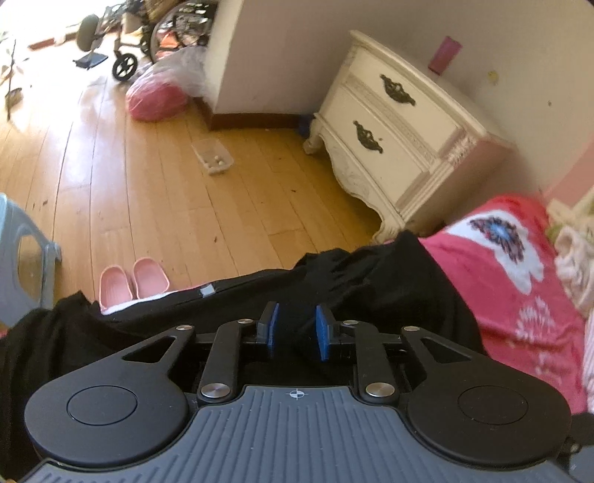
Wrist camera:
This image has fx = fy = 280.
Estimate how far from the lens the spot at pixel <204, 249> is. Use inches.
About 28.1 inches
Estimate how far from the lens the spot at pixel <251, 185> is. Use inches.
About 35.2 inches
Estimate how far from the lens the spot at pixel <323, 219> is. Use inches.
About 36.2 inches
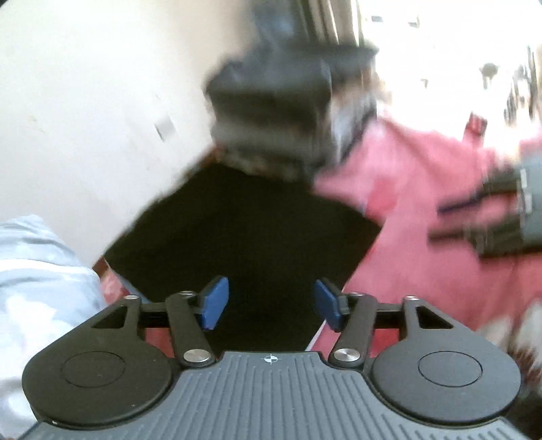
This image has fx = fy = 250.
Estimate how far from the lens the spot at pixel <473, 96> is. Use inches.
About 48.9 inches
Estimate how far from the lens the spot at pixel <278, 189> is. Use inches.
About 13.0 inches
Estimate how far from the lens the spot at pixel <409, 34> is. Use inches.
About 46.4 inches
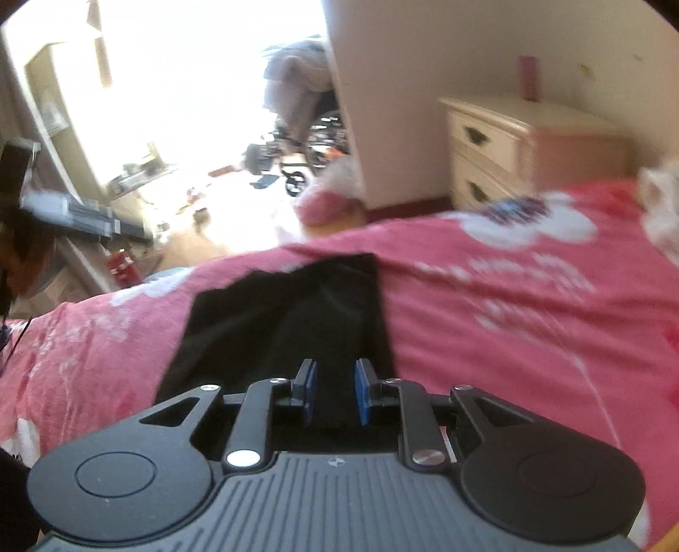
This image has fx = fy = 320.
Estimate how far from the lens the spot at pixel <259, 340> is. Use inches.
About 11.6 inches
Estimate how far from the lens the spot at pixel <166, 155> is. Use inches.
About 64.9 inches
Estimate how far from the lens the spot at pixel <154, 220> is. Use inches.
About 76.8 inches
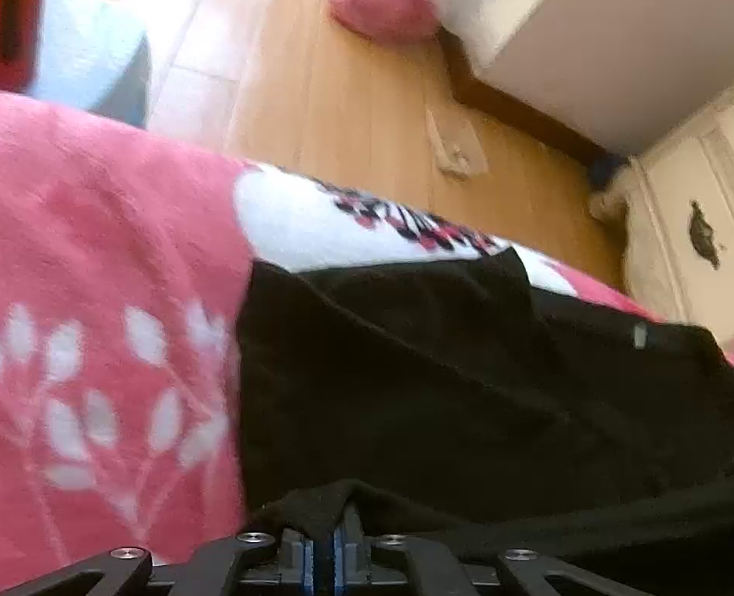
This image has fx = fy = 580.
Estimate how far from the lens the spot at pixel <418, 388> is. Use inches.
About 8.9 inches
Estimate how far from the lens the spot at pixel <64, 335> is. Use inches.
About 7.0 inches
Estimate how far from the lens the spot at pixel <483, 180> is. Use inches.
About 45.7 inches
